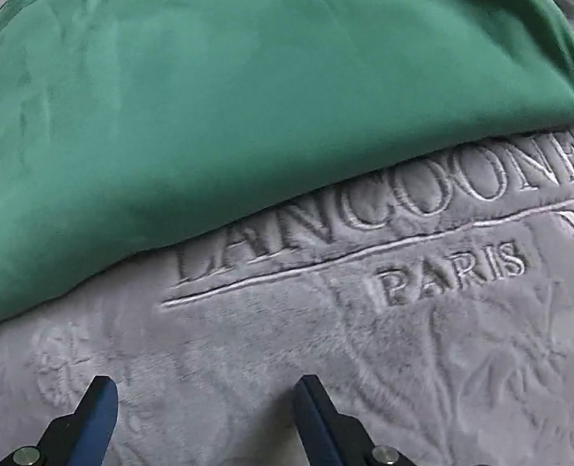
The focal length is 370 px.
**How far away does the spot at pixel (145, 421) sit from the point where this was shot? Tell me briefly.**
0.138 m.

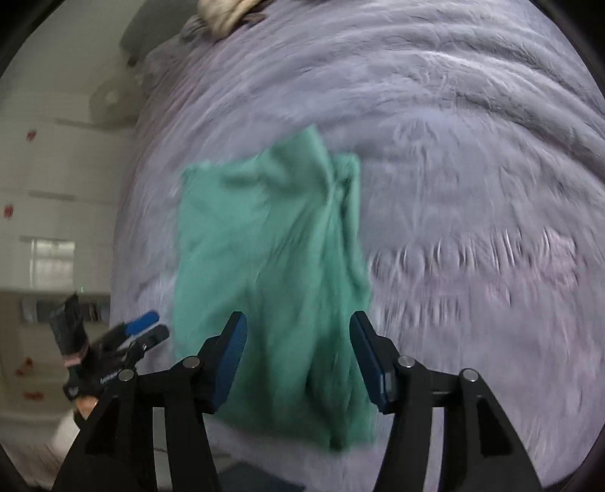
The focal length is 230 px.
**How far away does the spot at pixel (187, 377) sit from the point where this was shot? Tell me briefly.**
0.069 m.

